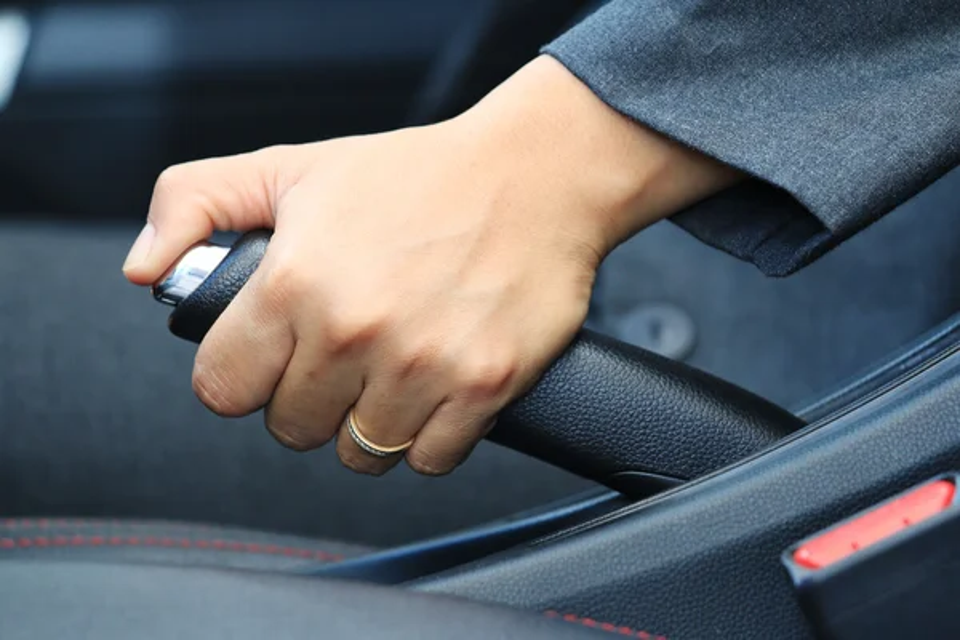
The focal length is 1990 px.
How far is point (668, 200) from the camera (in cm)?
63.9
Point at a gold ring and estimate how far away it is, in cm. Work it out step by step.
Location: (370, 444)
Edges: (348, 426), (402, 452)
Apparent size = sqrt((402 - 348)^2 + (452 - 426)^2) = 60 px
Actual size ≈ 1.9 cm
Distance = focal length * actual size / apparent size = 1990 * 1.9 / 60 = 63.0 cm
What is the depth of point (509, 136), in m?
0.614
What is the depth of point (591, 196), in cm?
62.2
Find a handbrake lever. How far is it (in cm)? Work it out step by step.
Location: (572, 399)
Edges: (164, 279), (773, 442)
Apparent size = sqrt((773 - 164)^2 + (442 - 279)^2) = 630 px
Actual size ≈ 19.4 cm
Distance = focal length * actual size / apparent size = 1990 * 19.4 / 630 = 61.3 cm
